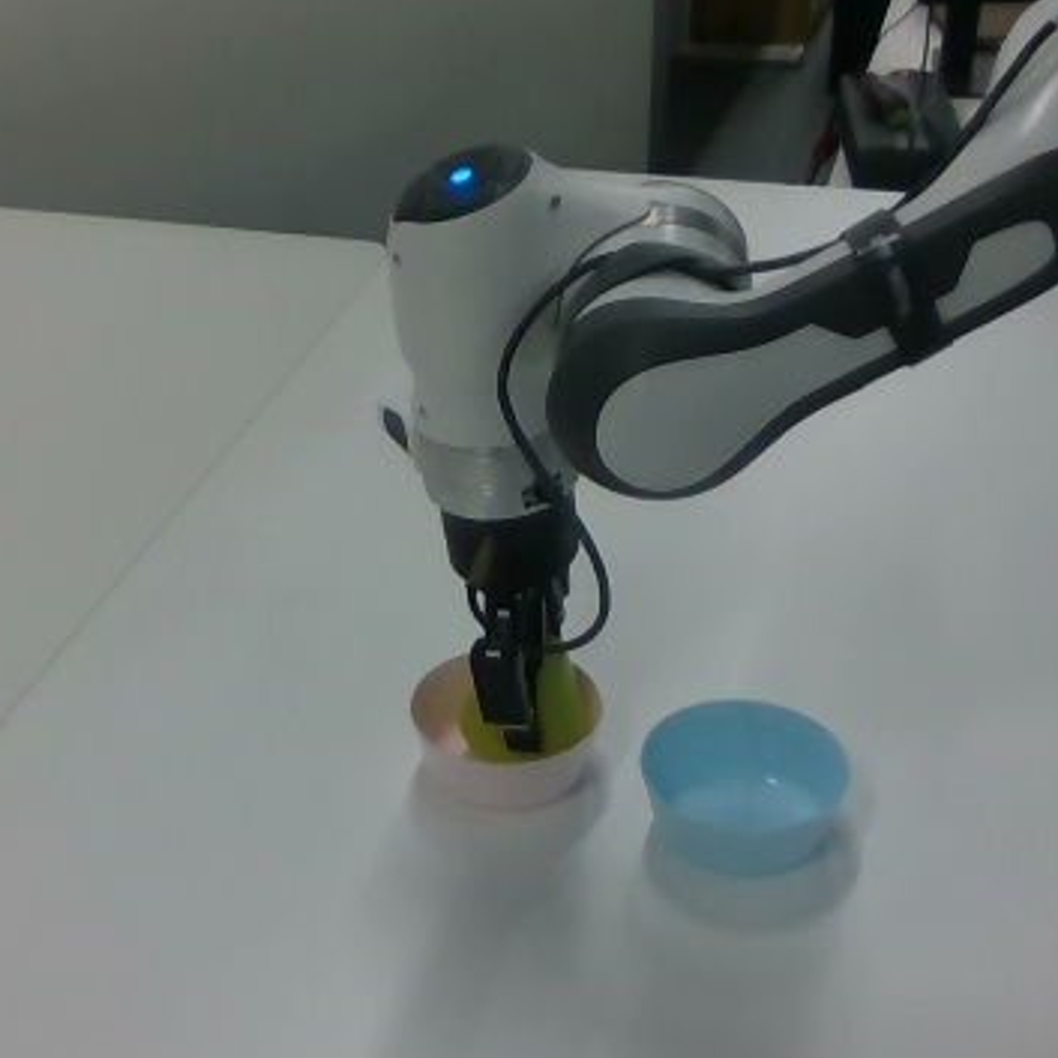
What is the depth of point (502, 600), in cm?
100.1
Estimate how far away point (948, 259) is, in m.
0.77
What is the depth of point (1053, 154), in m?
0.76
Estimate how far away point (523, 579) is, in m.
0.99
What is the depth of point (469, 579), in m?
1.00
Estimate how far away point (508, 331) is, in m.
0.88
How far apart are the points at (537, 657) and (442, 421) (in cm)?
16.9
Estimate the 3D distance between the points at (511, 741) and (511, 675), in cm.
7.8
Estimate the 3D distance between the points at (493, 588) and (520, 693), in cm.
6.0
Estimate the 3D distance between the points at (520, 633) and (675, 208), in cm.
25.1
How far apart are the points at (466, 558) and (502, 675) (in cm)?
6.7
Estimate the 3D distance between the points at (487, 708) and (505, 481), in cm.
14.6
